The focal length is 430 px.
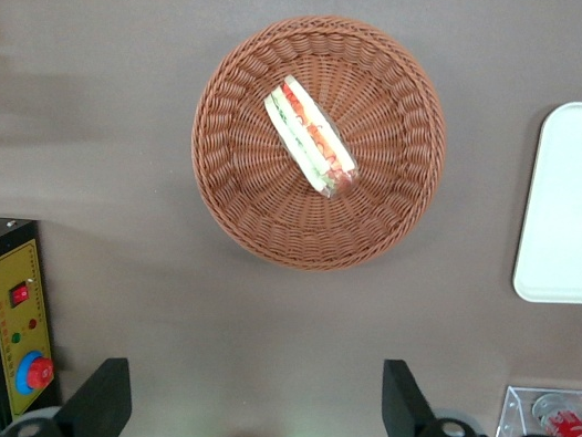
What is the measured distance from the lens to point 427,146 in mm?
499

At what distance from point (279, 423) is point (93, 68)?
0.582 m

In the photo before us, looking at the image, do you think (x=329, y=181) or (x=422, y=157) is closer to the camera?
(x=329, y=181)

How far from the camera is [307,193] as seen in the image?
21.95 inches

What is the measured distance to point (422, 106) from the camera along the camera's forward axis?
0.488 meters

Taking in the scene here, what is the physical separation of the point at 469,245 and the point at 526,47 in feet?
0.828

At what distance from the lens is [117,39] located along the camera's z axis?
0.528m

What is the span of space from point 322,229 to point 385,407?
43.1 cm

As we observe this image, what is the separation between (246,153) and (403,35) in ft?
0.772

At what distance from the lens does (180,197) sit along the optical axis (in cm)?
58.0

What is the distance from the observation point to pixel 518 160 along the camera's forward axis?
1.792ft

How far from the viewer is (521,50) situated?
0.510 m

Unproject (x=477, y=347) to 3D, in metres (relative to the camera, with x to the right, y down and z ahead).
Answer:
(0.274, 0.191, 0.624)

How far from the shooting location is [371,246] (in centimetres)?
53.7

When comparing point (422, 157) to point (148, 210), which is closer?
point (422, 157)

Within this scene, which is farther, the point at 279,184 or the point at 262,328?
the point at 262,328

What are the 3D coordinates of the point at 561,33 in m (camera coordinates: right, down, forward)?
(0.316, -0.216, 0.503)

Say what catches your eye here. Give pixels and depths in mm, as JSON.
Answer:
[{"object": "basket", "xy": [234, 179], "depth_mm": 554}]
